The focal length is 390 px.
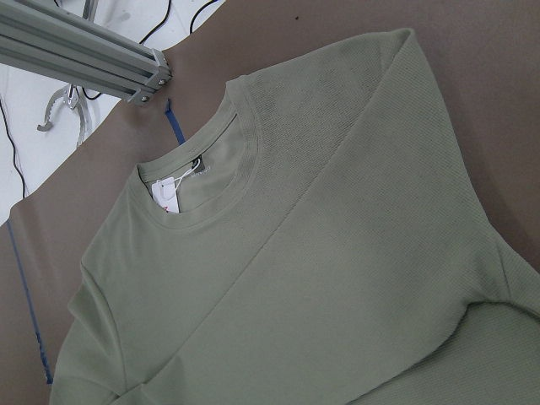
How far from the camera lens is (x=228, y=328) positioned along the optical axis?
16.45 inches

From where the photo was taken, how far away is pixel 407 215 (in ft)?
1.065

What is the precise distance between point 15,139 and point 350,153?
0.811 metres

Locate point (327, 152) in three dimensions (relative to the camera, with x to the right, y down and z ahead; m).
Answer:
(0.053, -0.046, 0.367)

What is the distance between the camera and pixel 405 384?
32.6 centimetres

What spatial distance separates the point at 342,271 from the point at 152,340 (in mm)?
266

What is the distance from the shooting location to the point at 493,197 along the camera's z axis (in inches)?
11.68

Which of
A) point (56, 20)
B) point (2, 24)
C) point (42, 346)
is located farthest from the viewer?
point (42, 346)

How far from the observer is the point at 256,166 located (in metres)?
0.406

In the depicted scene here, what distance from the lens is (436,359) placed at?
0.313m

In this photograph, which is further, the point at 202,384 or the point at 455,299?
the point at 202,384

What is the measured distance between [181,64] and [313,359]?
1.160ft

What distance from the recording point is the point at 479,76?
0.995ft

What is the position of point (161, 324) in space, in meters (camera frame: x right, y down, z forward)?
(-0.132, 0.148, 0.469)

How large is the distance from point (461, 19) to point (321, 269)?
23.9 centimetres

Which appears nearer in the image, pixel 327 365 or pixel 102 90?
pixel 327 365

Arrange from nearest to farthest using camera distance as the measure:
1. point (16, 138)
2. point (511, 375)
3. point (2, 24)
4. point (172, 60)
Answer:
point (511, 375) → point (2, 24) → point (172, 60) → point (16, 138)

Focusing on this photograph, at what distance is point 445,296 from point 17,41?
415 mm

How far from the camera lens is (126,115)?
509 millimetres

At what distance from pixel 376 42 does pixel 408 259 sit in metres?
0.190

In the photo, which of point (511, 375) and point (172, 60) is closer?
point (511, 375)

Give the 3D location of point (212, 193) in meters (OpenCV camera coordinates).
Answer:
(-0.066, -0.008, 0.436)

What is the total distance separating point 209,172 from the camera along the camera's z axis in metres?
0.438
